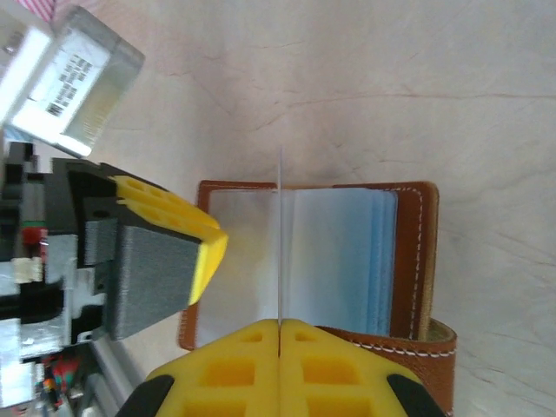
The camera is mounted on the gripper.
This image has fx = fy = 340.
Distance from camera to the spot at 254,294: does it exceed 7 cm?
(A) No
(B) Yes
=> (B)
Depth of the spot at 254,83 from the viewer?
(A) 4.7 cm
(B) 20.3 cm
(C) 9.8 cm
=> (B)
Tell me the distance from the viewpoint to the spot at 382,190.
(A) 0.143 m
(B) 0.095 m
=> (A)
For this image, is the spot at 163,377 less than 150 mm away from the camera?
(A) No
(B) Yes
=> (B)
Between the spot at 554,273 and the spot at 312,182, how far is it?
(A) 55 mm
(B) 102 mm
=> (B)
